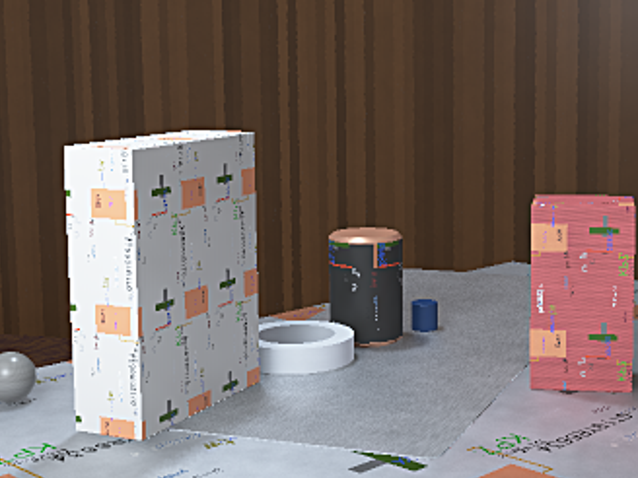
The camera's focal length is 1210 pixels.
At what distance from the camera does the point at 611,304 appear? Tell me briefly.
The depth at the point at 611,304 is 1.020 m.
What's the depth to the point at 92,309? Answer in a sentence.
In camera coordinates, the point at 92,309 has a depth of 0.944 m.
Depth estimate for the ball at 10,377, please. Answer in a sentence.
From the lens, the ball at 10,377 is about 1.034 m away.
Tell me the distance from the camera to the point at 135,405. Answer in a sentence.
The point at 135,405 lies at roughly 0.939 m from the camera.
Find the distance between the point at 380,257 and the camera. Answer in a sentence.
The range from the camera to the point at 380,257 is 1.185 m.
